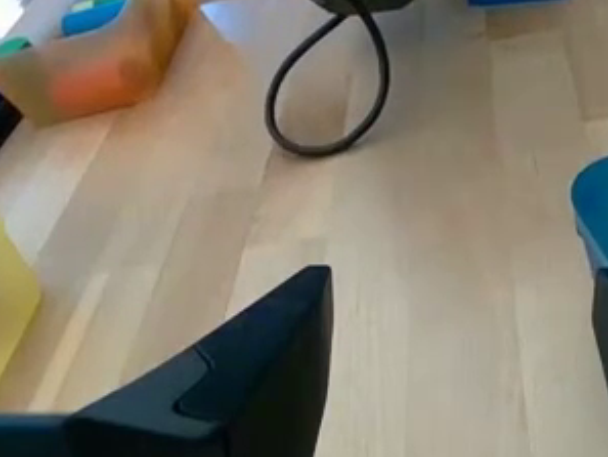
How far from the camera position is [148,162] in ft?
1.51

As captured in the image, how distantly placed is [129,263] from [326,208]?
0.12 meters

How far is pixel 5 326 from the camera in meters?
0.37

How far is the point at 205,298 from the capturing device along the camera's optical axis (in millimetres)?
353

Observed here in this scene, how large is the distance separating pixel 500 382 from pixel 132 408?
0.23 meters

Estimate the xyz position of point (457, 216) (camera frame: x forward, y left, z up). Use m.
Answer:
(0.331, -0.078, 0.006)

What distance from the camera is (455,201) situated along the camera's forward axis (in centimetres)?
33.8

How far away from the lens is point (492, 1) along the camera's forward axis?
1.492ft

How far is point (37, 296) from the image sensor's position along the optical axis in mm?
396

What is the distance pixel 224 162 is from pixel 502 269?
0.20 meters

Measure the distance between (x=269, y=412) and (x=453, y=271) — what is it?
0.805 feet

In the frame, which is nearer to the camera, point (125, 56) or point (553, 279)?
point (553, 279)

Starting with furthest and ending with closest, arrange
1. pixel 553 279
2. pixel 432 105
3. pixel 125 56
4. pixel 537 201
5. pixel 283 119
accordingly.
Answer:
1. pixel 125 56
2. pixel 283 119
3. pixel 432 105
4. pixel 537 201
5. pixel 553 279

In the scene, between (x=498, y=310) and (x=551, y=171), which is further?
(x=551, y=171)

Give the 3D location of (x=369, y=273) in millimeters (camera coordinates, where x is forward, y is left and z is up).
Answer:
(325, -33, -22)

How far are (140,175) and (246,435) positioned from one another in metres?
0.40

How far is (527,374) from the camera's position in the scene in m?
0.26

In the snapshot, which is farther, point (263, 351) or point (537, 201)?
point (537, 201)

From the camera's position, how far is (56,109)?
533 mm

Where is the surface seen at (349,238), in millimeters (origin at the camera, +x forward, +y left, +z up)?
(347, -24, -5)

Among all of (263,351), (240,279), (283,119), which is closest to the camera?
(263,351)

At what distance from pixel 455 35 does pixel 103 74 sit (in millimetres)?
260

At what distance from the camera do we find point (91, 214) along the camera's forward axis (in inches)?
17.31
